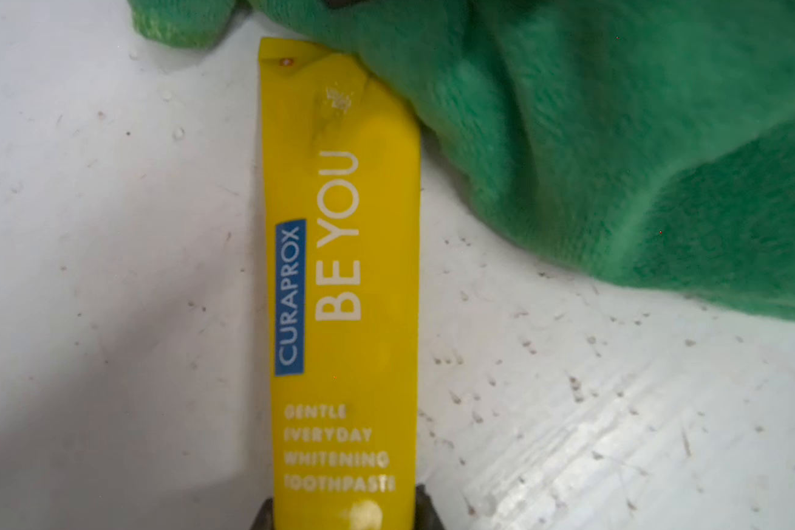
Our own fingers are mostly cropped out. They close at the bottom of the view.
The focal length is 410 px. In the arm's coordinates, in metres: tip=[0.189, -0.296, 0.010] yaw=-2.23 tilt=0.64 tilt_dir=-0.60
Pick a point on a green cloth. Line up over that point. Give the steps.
Green cloth: at (671, 108)
Going straight down, the gripper lands at: (339, 513)
Gap right in the picture ≈ 0.052 m
Gap up in the picture ≈ 0.068 m
Picture right, in the arm's axes = (cos(yaw), sin(yaw)) = (cos(-2.23), sin(-2.23)) = (-0.612, -0.790)
Picture up, in the arm's axes = (-sin(yaw), cos(yaw)) = (0.790, -0.612)
Move = gap right × picture right + gap up × picture up = 0.052 × (-0.612, -0.790) + 0.068 × (0.790, -0.612) = (0.022, -0.083) m
Target = tip + move = (0.189, -0.296) + (0.022, -0.083) = (0.211, -0.379) m
Distance to move = √(0.022² + (-0.083)²) = 0.086 m
Already lined up (within 0.02 m)? 0.086 ≥ 0.02, so no
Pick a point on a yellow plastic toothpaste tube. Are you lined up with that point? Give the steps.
Yellow plastic toothpaste tube: at (339, 128)
Going straight down, the gripper lands at: (339, 513)
Gap right in the picture ≈ 0.001 m
Gap up in the picture ≈ 0.083 m
Picture right, in the arm's axes = (cos(yaw), sin(yaw)) = (cos(-2.23), sin(-2.23)) = (-0.612, -0.790)
Picture up, in the arm's axes = (-sin(yaw), cos(yaw)) = (0.790, -0.612)
Move = gap right × picture right + gap up × picture up = 0.001 × (-0.612, -0.790) + 0.083 × (0.790, -0.612) = (0.065, -0.052) m
Target = tip + move = (0.189, -0.296) + (0.065, -0.052) = (0.254, -0.348) m
Distance to move = √(0.065² + (-0.052)²) = 0.083 m
Lined up (within 0.02 m)? 0.083 ≥ 0.02, so no
